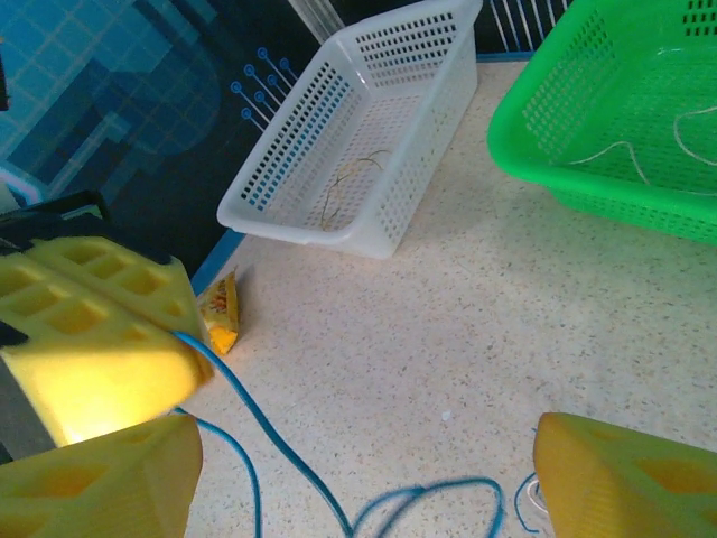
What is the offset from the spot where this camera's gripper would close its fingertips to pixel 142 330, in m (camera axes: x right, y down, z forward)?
(-0.054, -0.021, 0.013)

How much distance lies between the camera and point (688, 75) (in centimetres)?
40.3

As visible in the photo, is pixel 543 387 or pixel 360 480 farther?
pixel 360 480

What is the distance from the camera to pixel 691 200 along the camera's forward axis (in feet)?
0.842

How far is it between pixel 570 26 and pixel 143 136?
56.8 cm

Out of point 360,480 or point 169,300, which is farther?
point 360,480

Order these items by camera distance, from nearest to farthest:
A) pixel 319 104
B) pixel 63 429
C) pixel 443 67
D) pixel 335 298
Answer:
1. pixel 63 429
2. pixel 443 67
3. pixel 335 298
4. pixel 319 104

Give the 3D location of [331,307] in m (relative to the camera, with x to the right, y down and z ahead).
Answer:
(-0.034, 0.040, 0.521)

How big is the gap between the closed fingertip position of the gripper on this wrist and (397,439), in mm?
322

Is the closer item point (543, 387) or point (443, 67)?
point (543, 387)

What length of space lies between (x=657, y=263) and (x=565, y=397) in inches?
5.09

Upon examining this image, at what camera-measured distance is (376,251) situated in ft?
1.572

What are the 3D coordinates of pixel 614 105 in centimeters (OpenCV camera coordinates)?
(25.2, -16.6, 43.0)

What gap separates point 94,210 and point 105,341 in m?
0.095

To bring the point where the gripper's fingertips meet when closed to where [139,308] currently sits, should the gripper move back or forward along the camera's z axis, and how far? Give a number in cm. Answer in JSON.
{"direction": "forward", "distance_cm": 2.0}

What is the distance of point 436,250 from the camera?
1.558 feet

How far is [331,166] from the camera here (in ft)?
2.138

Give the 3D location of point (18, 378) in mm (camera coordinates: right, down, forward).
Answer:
(-75, 23, 96)

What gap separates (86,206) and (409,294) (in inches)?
13.34

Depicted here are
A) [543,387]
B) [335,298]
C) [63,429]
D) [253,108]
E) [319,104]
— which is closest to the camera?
[63,429]

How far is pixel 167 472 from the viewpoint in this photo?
80mm

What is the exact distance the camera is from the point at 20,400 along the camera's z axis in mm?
102

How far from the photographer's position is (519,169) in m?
0.344

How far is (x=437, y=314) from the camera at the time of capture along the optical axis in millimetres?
434

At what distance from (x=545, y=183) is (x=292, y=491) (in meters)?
0.360

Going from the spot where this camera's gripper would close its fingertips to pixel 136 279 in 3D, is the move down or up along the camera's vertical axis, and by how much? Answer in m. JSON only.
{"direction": "up", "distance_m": 0.033}

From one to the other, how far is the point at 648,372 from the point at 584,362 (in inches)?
1.67
